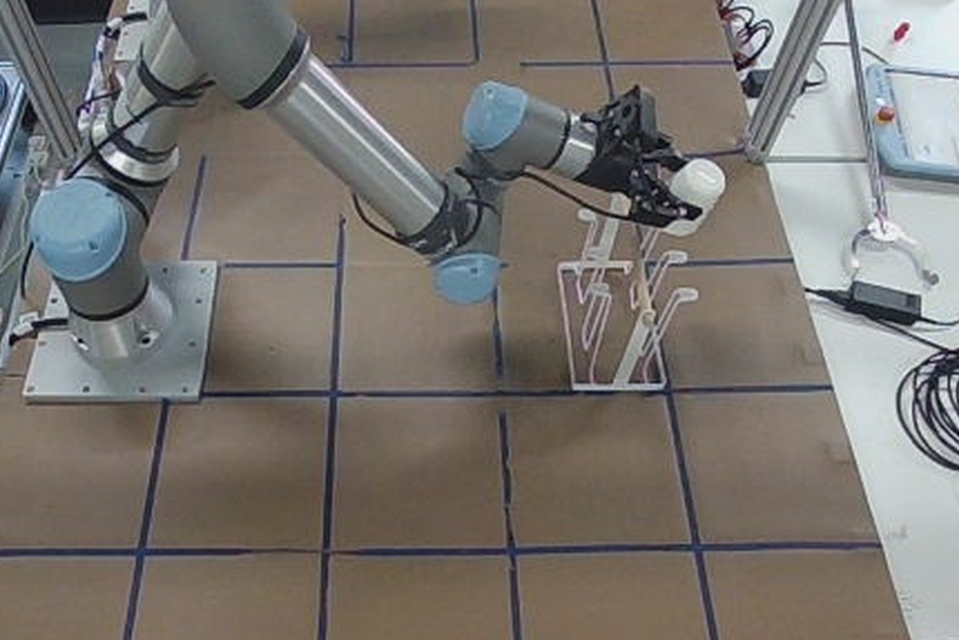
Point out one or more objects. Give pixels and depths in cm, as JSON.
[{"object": "white wire cup rack", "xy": [612, 344], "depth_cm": 120.7}, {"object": "black power brick", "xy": [888, 302], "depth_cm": 132.8}, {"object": "teach pendant tablet", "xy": [926, 125], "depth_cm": 152.2}]
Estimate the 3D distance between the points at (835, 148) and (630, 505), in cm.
90.5
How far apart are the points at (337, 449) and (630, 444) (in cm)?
40.4
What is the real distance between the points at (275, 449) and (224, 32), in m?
0.55
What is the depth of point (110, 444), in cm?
114.6
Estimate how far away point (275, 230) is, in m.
1.34
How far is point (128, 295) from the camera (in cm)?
110.7
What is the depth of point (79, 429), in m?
1.15
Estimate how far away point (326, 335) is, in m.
1.23
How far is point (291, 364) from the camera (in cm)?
121.0
